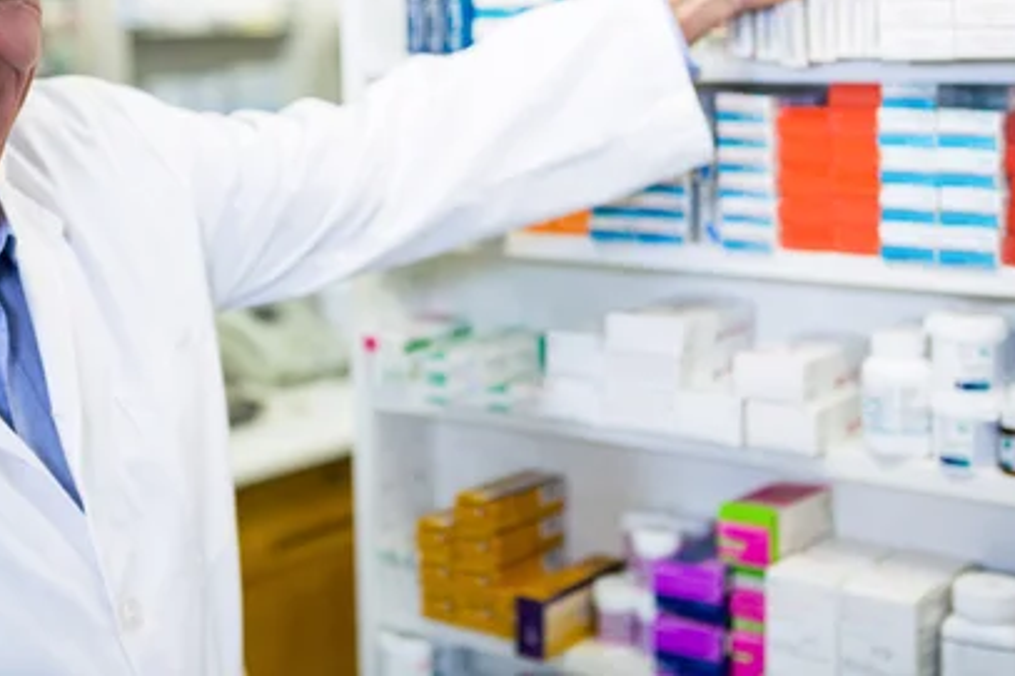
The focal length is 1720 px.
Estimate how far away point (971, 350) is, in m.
2.27
